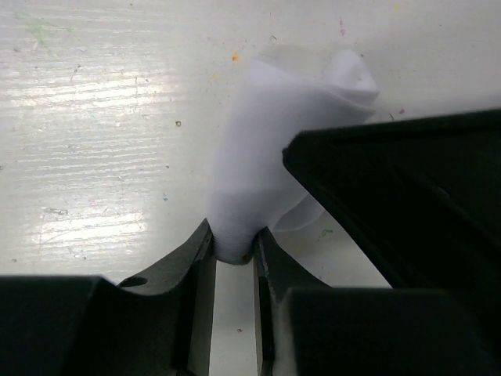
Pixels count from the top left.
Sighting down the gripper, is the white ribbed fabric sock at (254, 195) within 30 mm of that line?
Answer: Yes
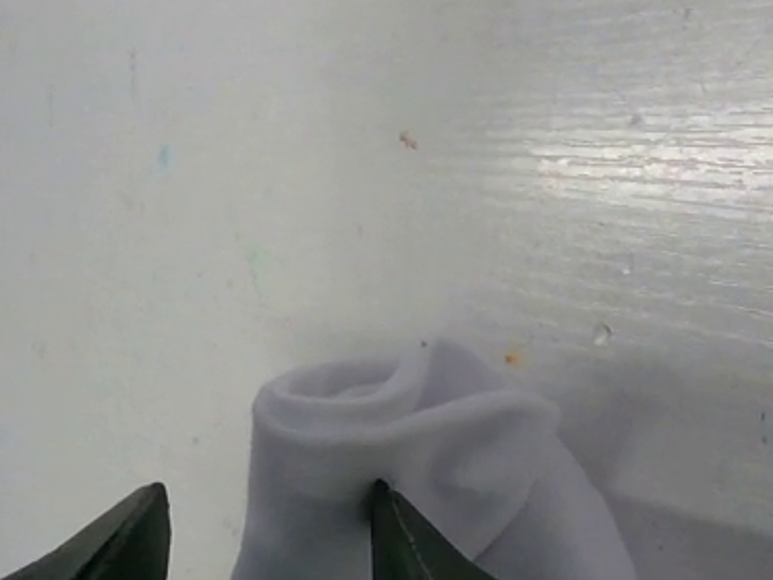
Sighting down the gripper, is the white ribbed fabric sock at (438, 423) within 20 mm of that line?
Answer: No
